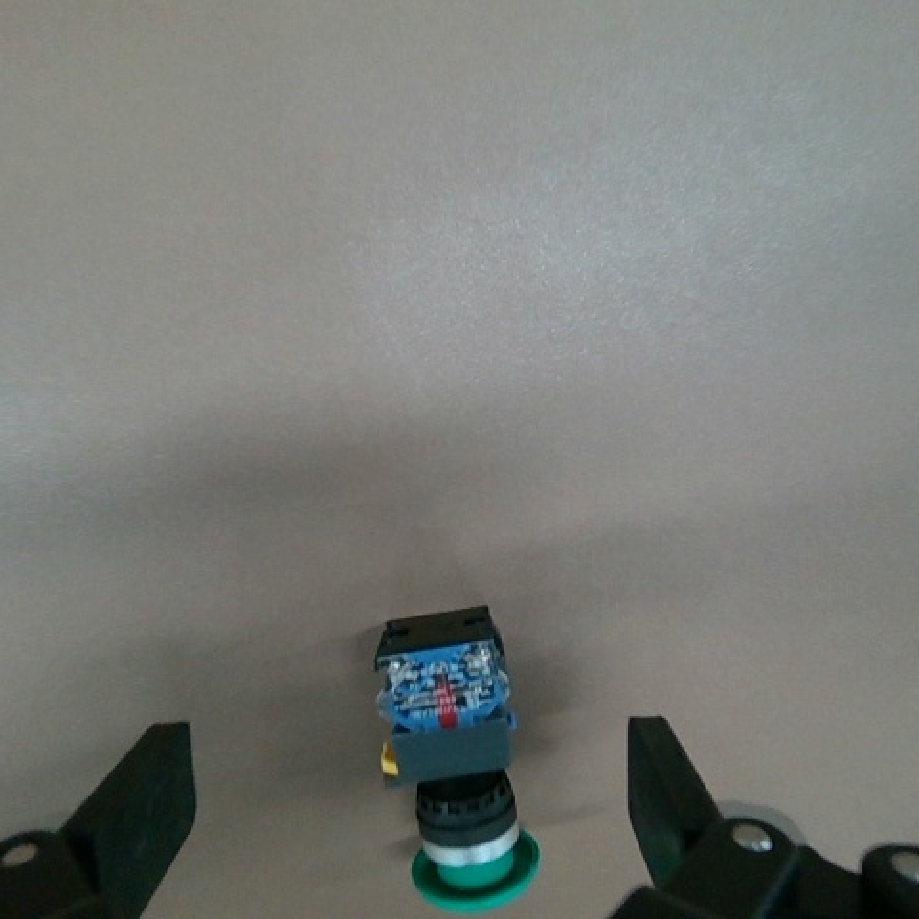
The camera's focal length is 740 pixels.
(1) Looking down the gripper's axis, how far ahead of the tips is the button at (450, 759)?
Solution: Around 3.3 cm
